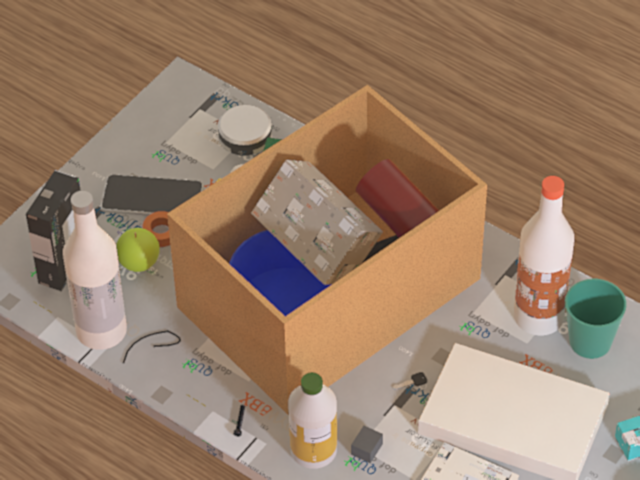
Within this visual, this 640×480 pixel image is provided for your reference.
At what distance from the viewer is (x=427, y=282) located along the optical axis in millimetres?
3221

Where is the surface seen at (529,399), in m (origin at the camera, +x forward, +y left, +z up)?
(3.149, -0.300, -0.228)

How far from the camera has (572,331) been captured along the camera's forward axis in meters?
3.20

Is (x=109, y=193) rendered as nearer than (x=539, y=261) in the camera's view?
No

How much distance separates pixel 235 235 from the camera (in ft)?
10.75

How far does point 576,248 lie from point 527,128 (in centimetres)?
33.2

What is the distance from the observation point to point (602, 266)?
4362 millimetres

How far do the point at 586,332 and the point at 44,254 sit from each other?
80.7cm

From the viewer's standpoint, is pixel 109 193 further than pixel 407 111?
No

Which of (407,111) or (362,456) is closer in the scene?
(362,456)

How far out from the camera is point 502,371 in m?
3.18

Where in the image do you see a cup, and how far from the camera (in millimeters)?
(593,316), 3257 millimeters

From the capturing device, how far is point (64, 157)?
4560 millimetres

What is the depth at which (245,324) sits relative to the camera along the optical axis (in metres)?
3.12

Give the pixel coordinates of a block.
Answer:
(367,444)

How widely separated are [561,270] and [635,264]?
1243 mm

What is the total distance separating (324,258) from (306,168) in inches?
5.72

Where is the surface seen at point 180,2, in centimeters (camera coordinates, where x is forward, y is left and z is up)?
(484.1, 30.7, 52.2)

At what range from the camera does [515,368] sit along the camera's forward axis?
318.4 cm
